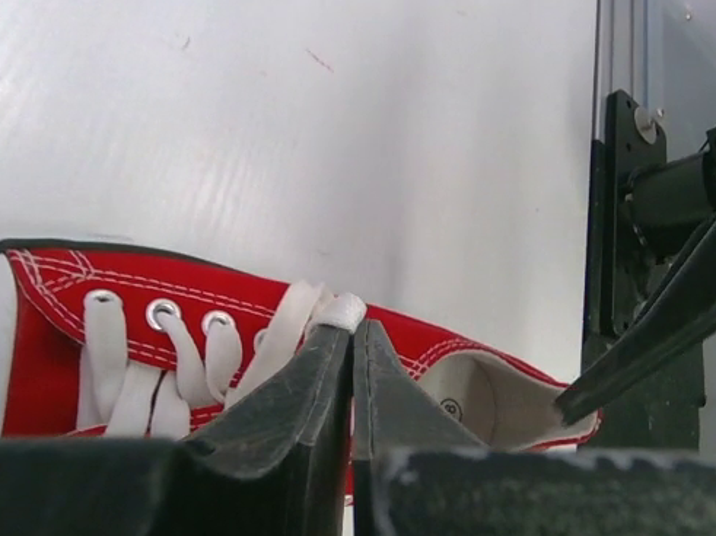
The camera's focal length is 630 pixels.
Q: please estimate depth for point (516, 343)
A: about 33.7 centimeters
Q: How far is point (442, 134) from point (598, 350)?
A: about 16.5 centimeters
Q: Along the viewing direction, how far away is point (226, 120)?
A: about 26.0 centimeters
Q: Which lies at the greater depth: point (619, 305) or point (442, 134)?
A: point (619, 305)
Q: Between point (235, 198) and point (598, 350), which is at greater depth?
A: point (598, 350)
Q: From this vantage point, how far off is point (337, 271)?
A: about 27.7 centimeters
